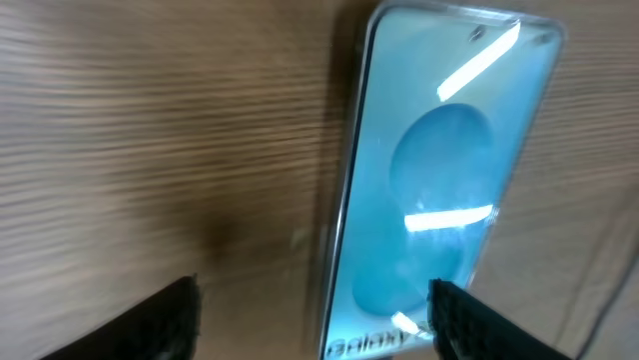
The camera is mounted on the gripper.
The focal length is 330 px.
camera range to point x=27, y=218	3.3 in
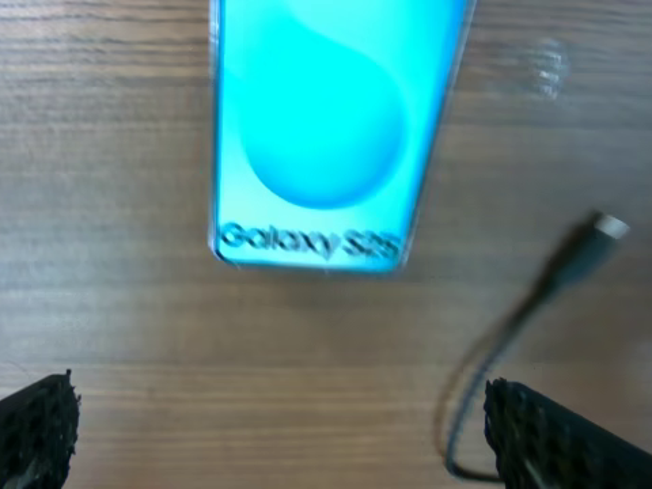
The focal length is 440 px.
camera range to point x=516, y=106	6.0 in
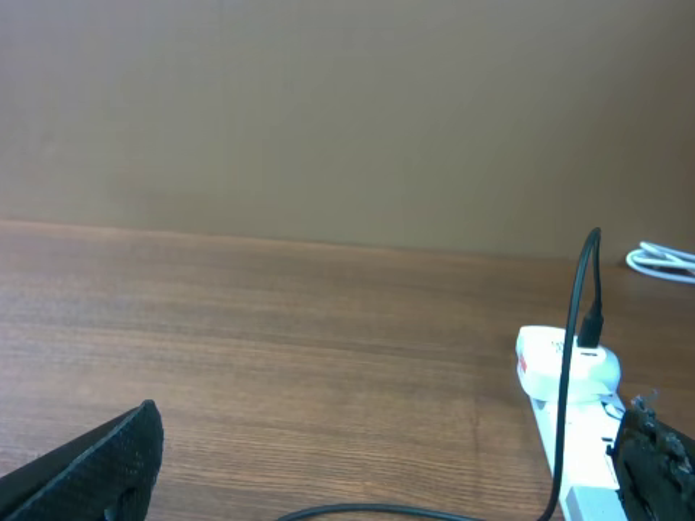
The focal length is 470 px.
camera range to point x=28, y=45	23.1 in
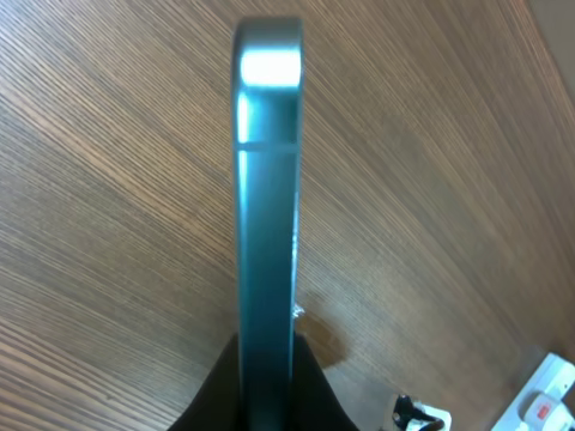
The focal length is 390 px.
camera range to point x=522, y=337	20.8 in
